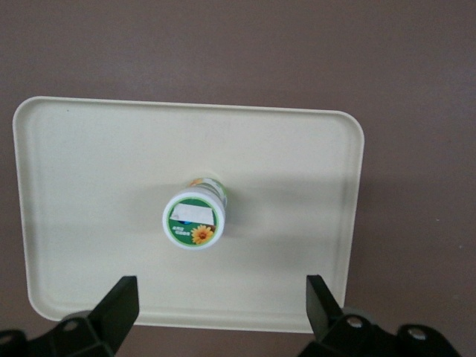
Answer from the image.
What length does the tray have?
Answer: 387 millimetres or so.
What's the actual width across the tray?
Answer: Somewhere near 272 millimetres.
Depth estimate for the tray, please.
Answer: Maybe 326 millimetres.
